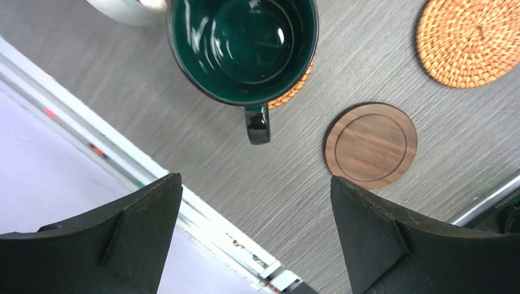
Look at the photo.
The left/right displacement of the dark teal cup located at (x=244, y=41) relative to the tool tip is 11 millimetres left.
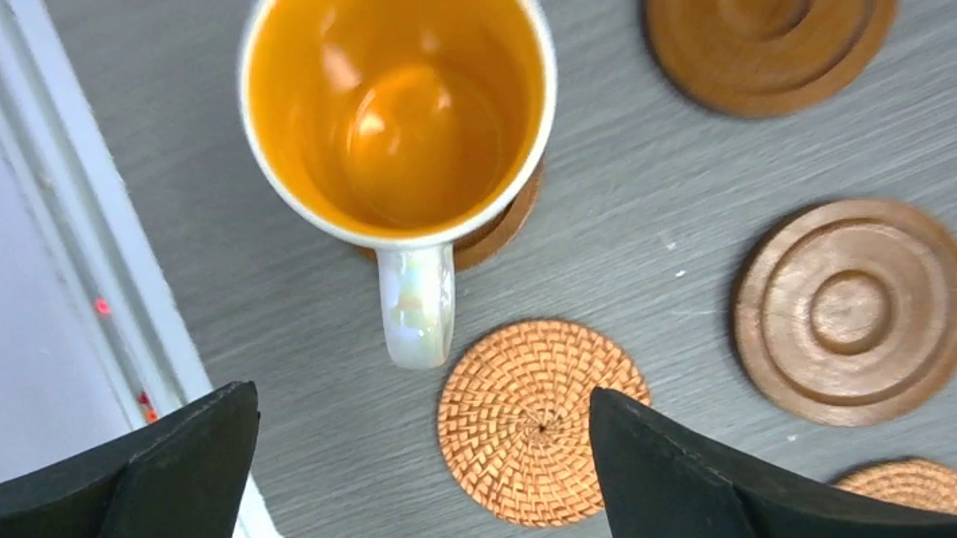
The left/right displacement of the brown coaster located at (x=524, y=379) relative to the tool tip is 50 millimetres right.
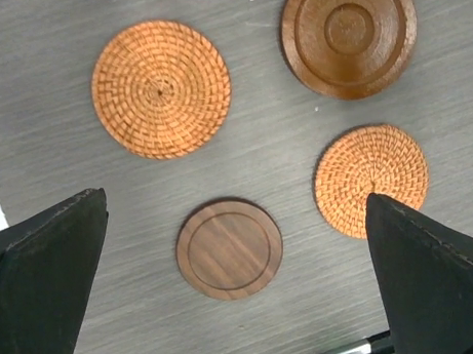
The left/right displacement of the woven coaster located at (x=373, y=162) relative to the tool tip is 114 millimetres right.
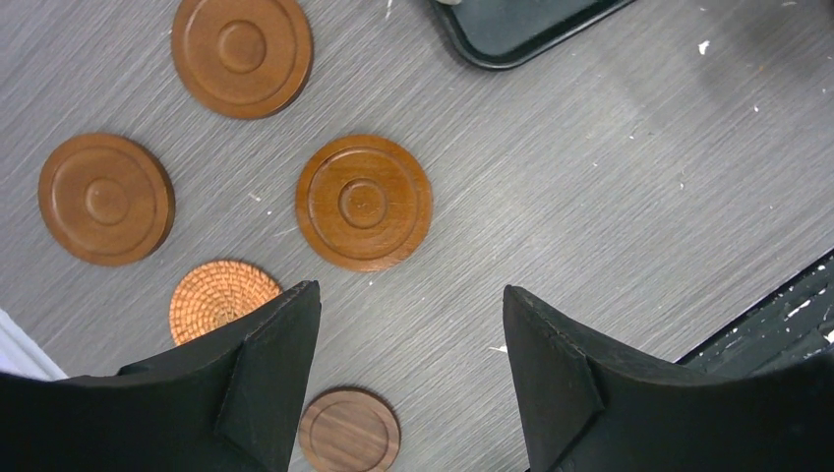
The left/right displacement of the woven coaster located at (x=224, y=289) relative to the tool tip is 160 millimetres left.
